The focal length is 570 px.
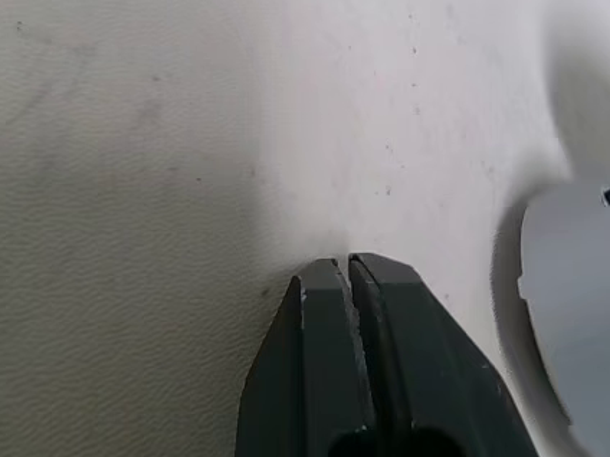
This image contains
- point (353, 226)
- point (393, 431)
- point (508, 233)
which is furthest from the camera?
point (508, 233)

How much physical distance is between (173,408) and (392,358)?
34 mm

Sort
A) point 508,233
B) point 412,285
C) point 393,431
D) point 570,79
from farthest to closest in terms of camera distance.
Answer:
point 570,79 → point 508,233 → point 412,285 → point 393,431

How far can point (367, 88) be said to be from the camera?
123 mm

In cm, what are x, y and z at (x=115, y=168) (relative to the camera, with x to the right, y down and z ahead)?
(-2.9, -0.9, 8.6)

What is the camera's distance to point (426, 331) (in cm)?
7.4

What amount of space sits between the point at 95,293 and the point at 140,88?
35mm

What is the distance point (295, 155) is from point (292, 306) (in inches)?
1.34

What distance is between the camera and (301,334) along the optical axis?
76mm

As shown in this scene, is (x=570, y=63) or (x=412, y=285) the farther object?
(x=570, y=63)

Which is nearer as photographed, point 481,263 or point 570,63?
point 481,263

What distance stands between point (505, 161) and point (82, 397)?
0.388 ft

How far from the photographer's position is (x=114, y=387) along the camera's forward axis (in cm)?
7.9

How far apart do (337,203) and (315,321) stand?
1.50 inches

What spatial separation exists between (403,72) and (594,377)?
0.077 metres

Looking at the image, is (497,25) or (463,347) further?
(497,25)

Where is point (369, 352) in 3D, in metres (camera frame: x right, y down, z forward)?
(0.008, 0.016, 0.075)

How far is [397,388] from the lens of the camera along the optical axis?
0.066 metres

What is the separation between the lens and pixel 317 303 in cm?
8.1

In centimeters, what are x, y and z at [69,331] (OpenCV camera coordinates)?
(-3.2, 1.4, 7.7)

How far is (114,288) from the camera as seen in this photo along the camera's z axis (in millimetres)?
82

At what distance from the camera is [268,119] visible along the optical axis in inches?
4.10

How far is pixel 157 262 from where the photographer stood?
0.087m
